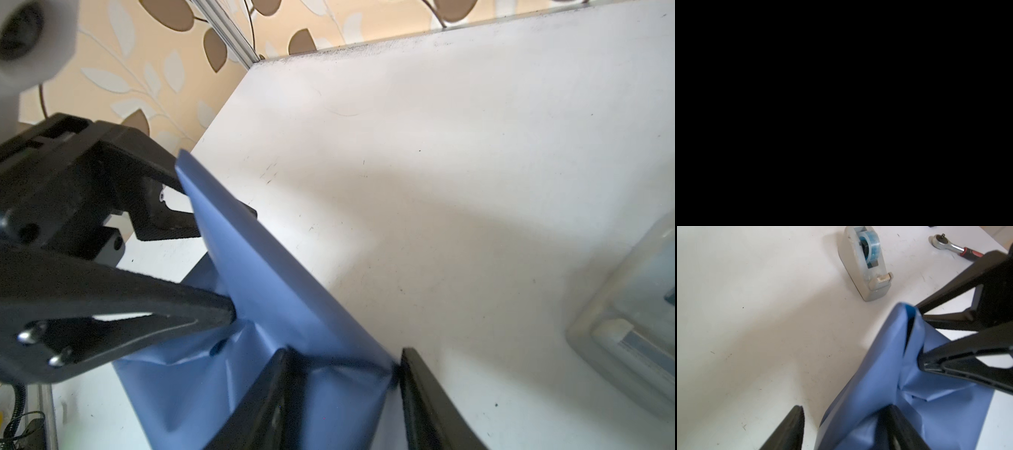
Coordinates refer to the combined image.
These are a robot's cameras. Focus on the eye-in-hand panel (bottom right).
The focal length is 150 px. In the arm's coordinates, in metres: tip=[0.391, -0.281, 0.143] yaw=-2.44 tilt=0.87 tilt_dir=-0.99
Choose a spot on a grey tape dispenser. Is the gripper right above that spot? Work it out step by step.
Grey tape dispenser: at (864, 260)
Where the gripper would land: (832, 404)
Gap right in the picture ~ 0.044 m
Gap up in the picture ~ 0.202 m
Picture right, in the arm's axes = (cos(yaw), sin(yaw)) = (cos(-2.44), sin(-2.44)) = (-0.764, -0.645)
Picture up, in the arm's axes = (-sin(yaw), cos(yaw)) = (0.645, -0.764)
Move = gap right * picture right + gap up * picture up = 0.044 * (-0.764, -0.645) + 0.202 * (0.645, -0.764) = (0.097, -0.183) m
Target = tip + move = (0.391, -0.281) + (0.097, -0.183) = (0.488, -0.464) m
Distance to move = sqrt(0.097**2 + (-0.183)**2) = 0.207 m
Lined up (within 0.02 m)? 0.207 >= 0.02, so no
